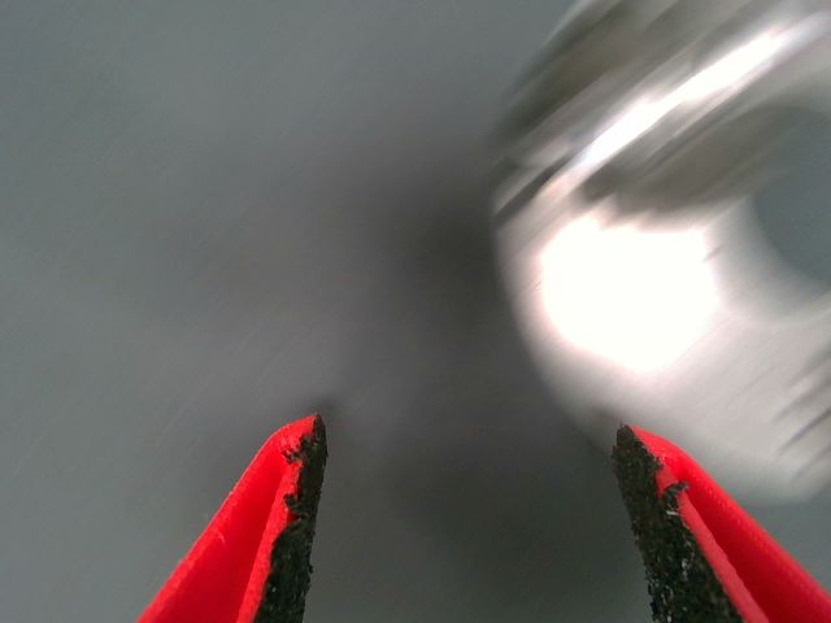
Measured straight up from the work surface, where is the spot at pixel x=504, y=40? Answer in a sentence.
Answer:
It's 0.0cm up.
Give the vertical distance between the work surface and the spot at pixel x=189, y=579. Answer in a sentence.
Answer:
Its height is 4.5cm.
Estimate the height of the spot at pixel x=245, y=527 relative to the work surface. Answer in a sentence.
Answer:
Its height is 3.5cm.
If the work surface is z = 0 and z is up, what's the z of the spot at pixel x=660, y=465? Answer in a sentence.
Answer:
Its height is 3.1cm.
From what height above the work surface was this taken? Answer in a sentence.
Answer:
It's 10.7cm up.
